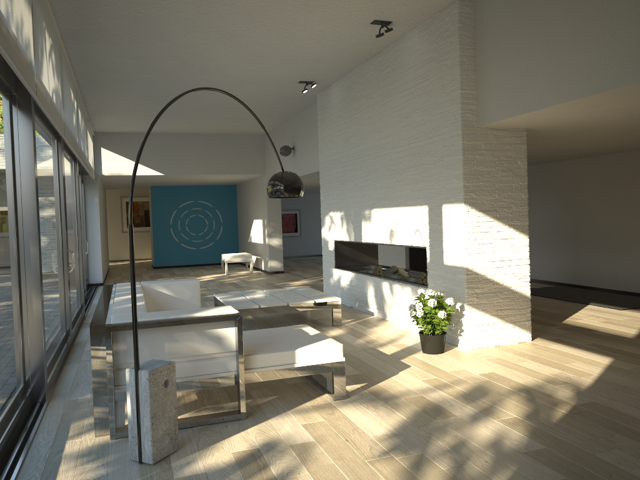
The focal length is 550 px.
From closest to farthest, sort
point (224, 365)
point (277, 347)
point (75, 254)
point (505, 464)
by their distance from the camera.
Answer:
1. point (505, 464)
2. point (224, 365)
3. point (277, 347)
4. point (75, 254)

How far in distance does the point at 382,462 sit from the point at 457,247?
262cm

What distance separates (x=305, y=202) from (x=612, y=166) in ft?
34.5

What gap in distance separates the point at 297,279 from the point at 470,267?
20.8 ft

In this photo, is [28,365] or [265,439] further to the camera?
[28,365]

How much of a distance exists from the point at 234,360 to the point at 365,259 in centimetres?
480

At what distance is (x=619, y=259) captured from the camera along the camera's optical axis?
7648mm

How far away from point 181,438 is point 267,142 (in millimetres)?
9355

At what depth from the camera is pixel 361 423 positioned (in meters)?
3.23

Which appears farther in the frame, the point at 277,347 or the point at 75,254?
the point at 75,254

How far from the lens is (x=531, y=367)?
425cm

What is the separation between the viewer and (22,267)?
3.74 meters

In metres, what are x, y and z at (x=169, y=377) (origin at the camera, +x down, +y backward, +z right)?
(0.75, -2.88, -0.78)

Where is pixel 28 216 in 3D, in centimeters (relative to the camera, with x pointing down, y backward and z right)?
(-11, -375, -197)

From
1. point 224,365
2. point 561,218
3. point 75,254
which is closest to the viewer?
point 224,365

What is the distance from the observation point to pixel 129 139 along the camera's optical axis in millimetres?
11196

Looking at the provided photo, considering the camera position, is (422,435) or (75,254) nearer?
(422,435)

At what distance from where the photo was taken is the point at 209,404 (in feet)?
12.0

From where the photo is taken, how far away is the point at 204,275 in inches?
492

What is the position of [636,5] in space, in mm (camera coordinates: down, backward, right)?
(-1365, -3326, 1900)

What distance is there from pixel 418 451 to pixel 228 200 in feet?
42.7

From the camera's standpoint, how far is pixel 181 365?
3.32 meters

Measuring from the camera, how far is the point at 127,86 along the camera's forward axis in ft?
24.3
